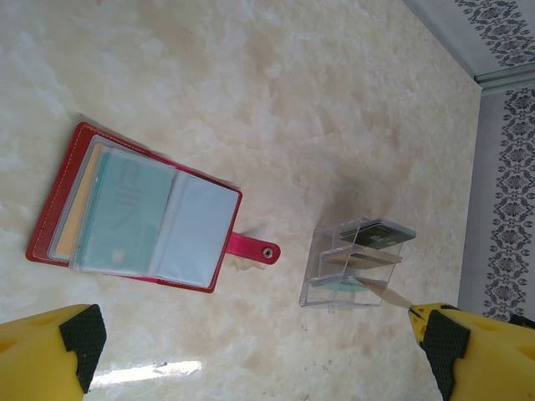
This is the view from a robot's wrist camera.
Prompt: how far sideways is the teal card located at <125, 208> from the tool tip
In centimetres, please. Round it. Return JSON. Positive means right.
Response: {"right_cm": -11}

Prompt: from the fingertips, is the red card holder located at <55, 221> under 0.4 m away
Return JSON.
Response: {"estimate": true}

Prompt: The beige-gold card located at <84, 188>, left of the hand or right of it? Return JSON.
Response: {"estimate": "left"}

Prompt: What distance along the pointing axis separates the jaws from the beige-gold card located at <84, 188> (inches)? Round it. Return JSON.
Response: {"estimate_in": 6}

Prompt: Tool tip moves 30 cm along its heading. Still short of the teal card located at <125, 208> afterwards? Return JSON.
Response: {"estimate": false}

